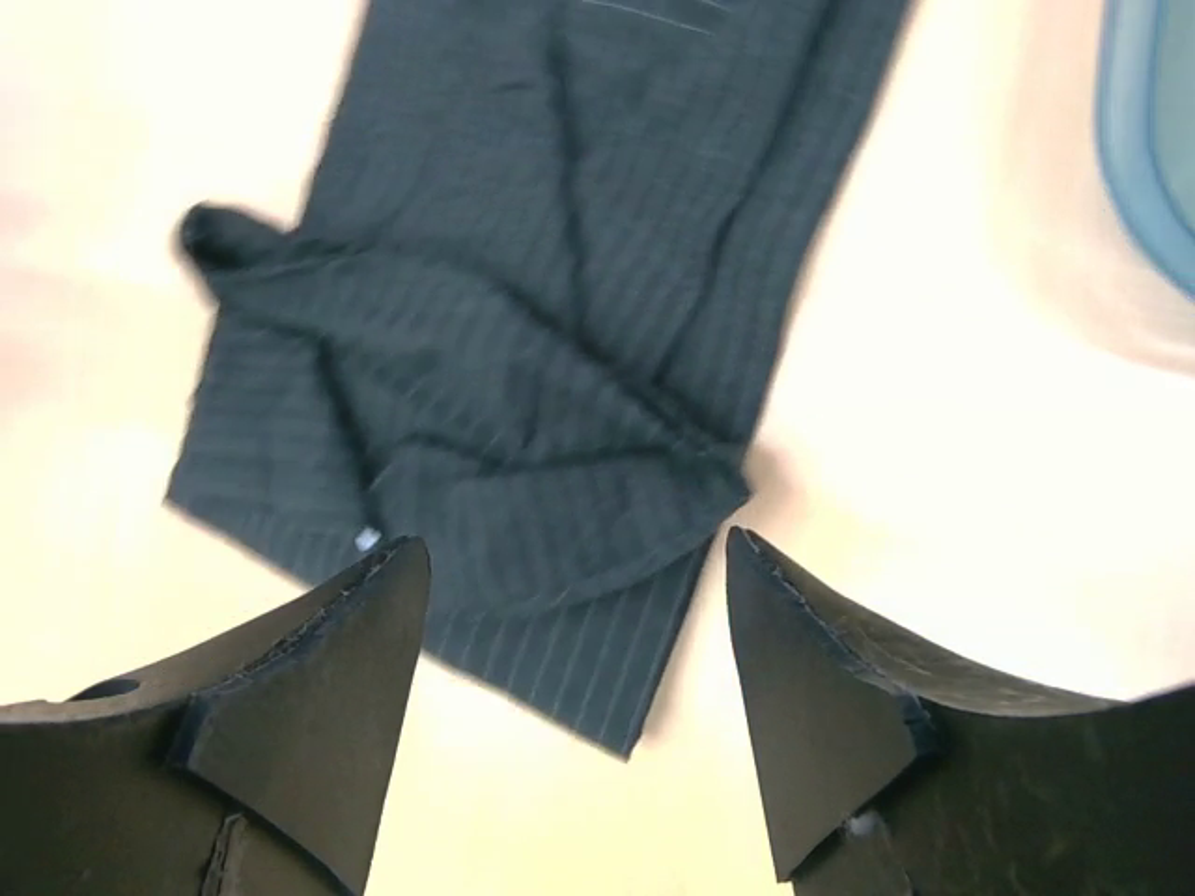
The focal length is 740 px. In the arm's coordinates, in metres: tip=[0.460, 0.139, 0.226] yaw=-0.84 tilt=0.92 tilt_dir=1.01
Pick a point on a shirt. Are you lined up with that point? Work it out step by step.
Shirt: pixel (544, 280)
Spot straight below the gripper: (722, 499)
Gap right in the image ≈ -0.088 m
Gap up in the image ≈ 0.099 m
Image right, in the arm's axes = (cos(yaw), sin(yaw)) = (cos(-0.84), sin(-0.84)) = (0.667, -0.745)
Image up, in the arm's axes = (-sin(yaw), cos(yaw)) = (0.745, 0.667)
Move = gap right × image right + gap up × image up = -0.088 × (0.667, -0.745) + 0.099 × (0.745, 0.667) = (0.015, 0.132) m
Target = tip + move = (0.460, 0.139) + (0.015, 0.132) = (0.475, 0.271) m
Distance to move = √(0.015² + 0.132²) = 0.133 m
Lined up (within 0.02 m)? 0.133 ≥ 0.02, so no
